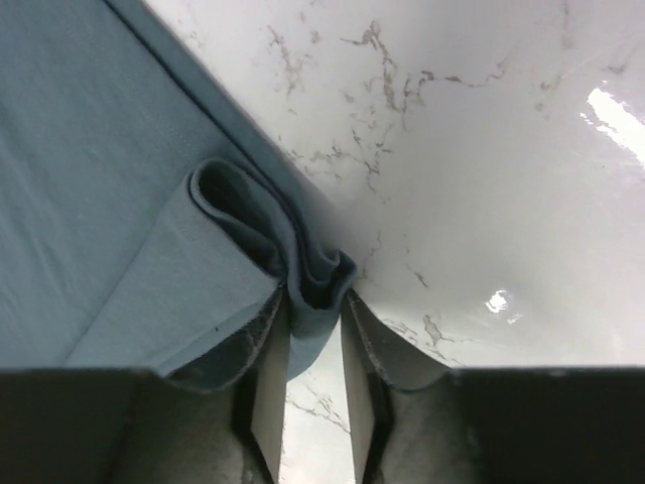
Q: Taking depth into account, what's the distance between the spot at (422,295) and the spot located at (312,272), in inches?
A: roughly 1.6 inches
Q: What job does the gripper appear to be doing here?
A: Folding or moving a cloth
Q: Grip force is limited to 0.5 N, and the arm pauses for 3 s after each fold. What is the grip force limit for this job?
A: The grip force limit is 0.5 N.
Q: Assess if the spot at (573,89) is at a larger distance from the camera than the spot located at (312,272).
A: no
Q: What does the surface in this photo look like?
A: It is a shiny white surface with grey, marble-like veins.
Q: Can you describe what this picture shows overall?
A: Two dark gripper fingers are pinching the edge of a blue-grey piece of fabric, which is bunched up between them. The fabric is partly folded over itself and lies on a glossy white surface with grey veining. Bright reflections of light show on the right side.
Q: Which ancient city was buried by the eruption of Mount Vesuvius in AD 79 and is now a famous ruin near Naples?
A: Pompeii
